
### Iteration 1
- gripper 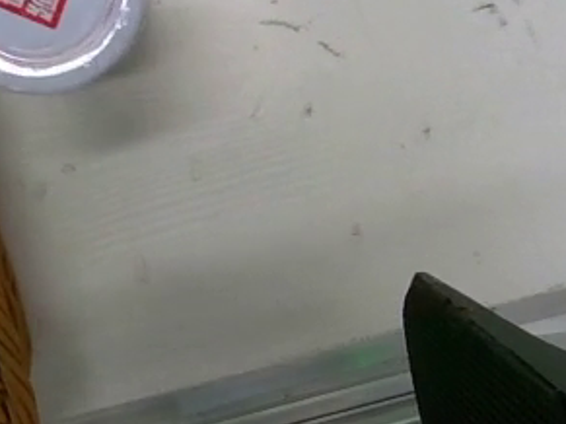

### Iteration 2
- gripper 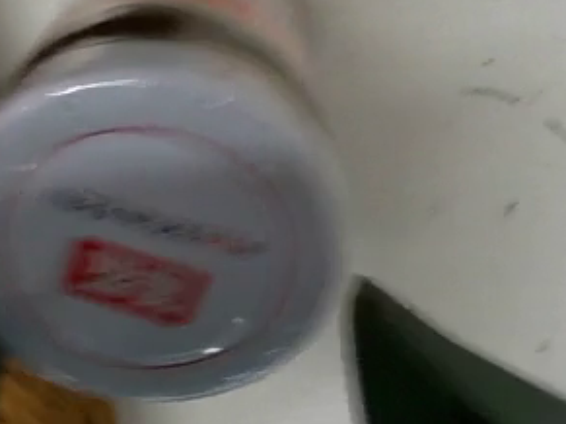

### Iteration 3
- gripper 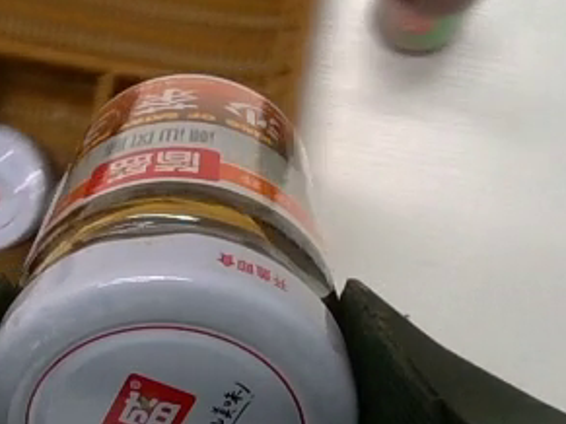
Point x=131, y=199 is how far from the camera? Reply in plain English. Point x=131, y=199 lies at roughly 127 millimetres from the camera.
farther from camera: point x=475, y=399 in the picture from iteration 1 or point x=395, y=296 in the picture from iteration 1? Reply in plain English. Between point x=395, y=296 in the picture from iteration 1 and point x=475, y=399 in the picture from iteration 1, the one that lies farther from the camera is point x=395, y=296 in the picture from iteration 1.
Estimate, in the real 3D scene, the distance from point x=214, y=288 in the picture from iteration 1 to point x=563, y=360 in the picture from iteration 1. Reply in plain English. A straight line from point x=214, y=288 in the picture from iteration 1 to point x=563, y=360 in the picture from iteration 1 would be 230 millimetres long.
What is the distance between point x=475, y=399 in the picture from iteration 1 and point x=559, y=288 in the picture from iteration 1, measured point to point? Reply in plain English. The distance of point x=475, y=399 in the picture from iteration 1 from point x=559, y=288 in the picture from iteration 1 is about 256 millimetres.
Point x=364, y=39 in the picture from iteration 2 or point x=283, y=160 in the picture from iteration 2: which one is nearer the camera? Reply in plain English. Weighing point x=364, y=39 in the picture from iteration 2 against point x=283, y=160 in the picture from iteration 2 for camera distance, the nearer is point x=283, y=160 in the picture from iteration 2.
